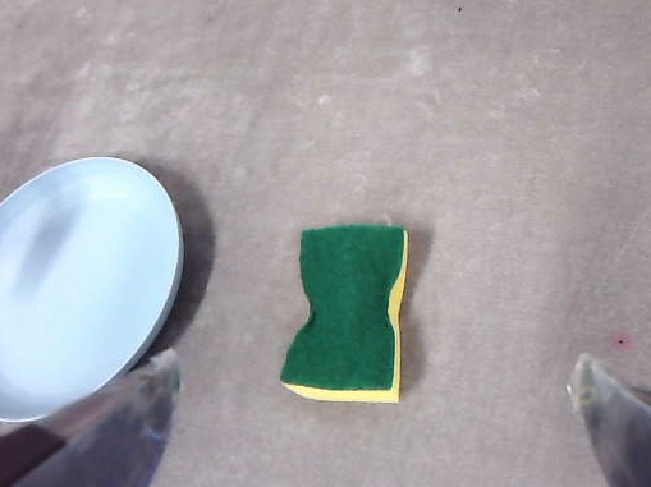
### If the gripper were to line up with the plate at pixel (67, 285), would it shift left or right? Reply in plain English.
Relative to my fingers, the plate at pixel (67, 285) is on my left.

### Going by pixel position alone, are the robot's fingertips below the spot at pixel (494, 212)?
Yes.

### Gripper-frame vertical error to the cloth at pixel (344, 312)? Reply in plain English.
The TCP, moving up or down in the end effector's frame to center on the cloth at pixel (344, 312), needs to go 7.7 centimeters down.

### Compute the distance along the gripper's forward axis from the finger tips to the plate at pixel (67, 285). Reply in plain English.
To be level with the plate at pixel (67, 285), the gripper must still advance 28.6 centimeters.

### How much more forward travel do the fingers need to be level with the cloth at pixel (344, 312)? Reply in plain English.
In the gripper's forward direction, the gap from the tips to the cloth at pixel (344, 312) measures 18.6 centimeters.

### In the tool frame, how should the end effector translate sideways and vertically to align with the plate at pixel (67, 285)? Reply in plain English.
To line the gripper up with the plate at pixel (67, 285) in its own frame, it should move 23.7 centimeters left and 10.3 centimeters down.

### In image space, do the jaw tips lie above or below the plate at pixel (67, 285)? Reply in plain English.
The jaw tips appear below the plate at pixel (67, 285) in the photo.

